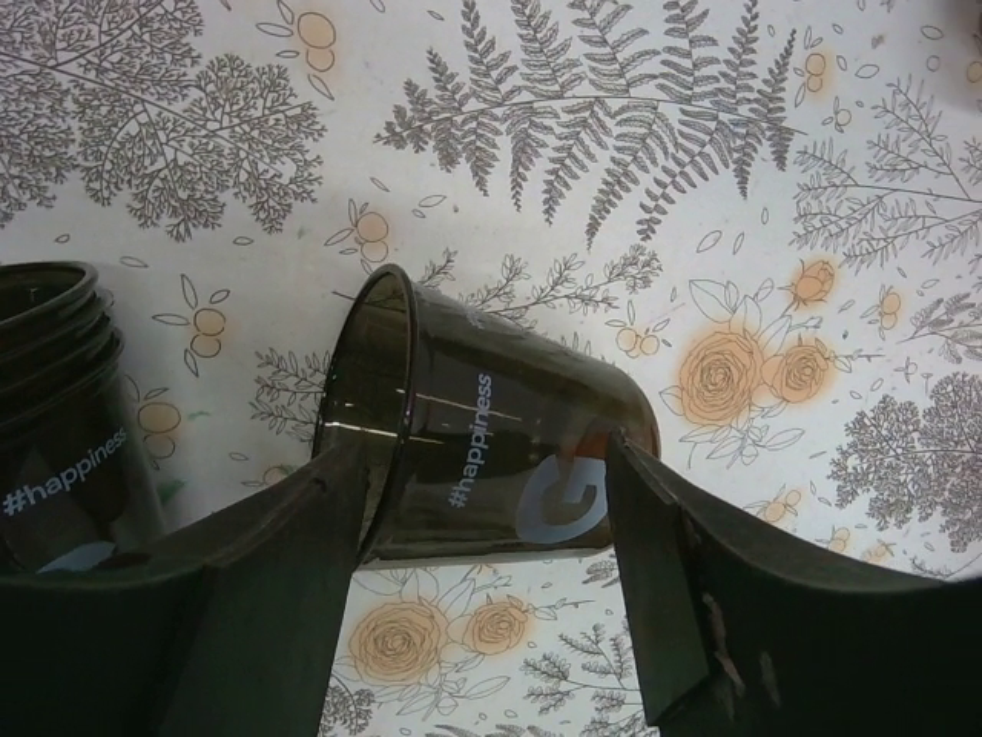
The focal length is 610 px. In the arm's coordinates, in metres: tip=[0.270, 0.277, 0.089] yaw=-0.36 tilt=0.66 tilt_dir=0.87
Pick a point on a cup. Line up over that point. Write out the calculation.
Cup: pixel (485, 421)
Going straight down, the gripper lands at: (485, 452)
Error right in the image ≈ -0.002 m
Error up in the image ≈ 0.010 m
Image right, in the arm's axes = (cos(yaw), sin(yaw)) = (cos(-0.36), sin(-0.36)) = (0.936, -0.352)
Image up, in the arm's axes = (-sin(yaw), cos(yaw)) = (0.352, 0.936)
Move = error right * image right + error up * image up = -0.002 * (0.936, -0.352) + 0.010 * (0.352, 0.936) = (0.002, 0.010) m
Target = tip + move = (0.270, 0.277) + (0.002, 0.010) = (0.272, 0.287) m
Length of the move = sqrt(0.002^2 + 0.010^2) = 0.010 m
Already lined up (within 0.02 m)? 0.010 < 0.02, so yes
